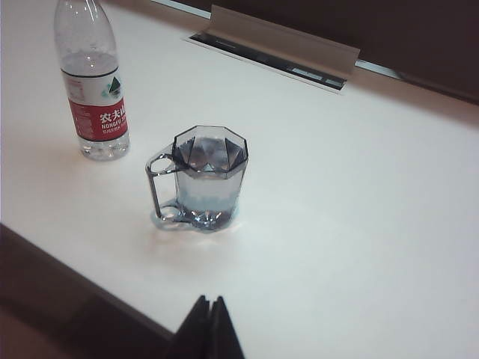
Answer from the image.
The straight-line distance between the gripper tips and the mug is 30.4 cm.
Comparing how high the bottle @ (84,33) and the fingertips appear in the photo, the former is higher.
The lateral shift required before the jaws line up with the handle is 7.8 cm left.
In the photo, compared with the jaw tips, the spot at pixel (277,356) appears lower.
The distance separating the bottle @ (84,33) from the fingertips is 35.0 cm.
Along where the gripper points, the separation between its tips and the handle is 24.4 cm.
